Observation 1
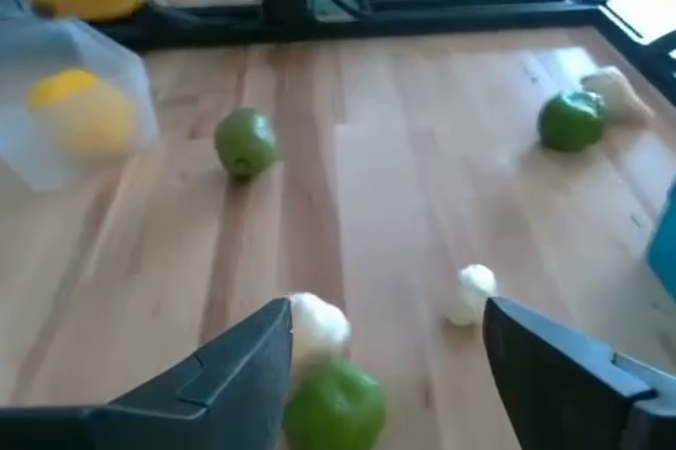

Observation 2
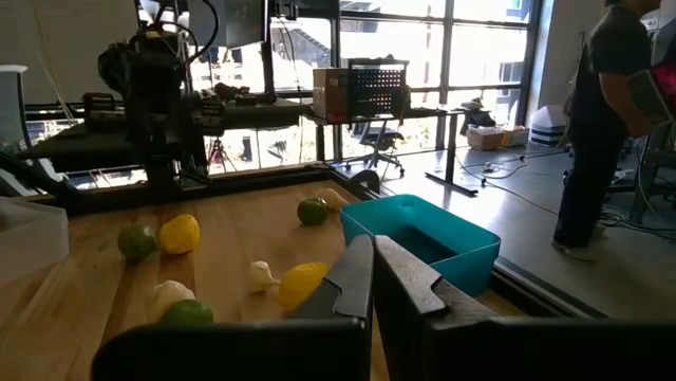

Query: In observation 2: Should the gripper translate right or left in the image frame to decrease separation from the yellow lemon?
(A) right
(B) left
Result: B
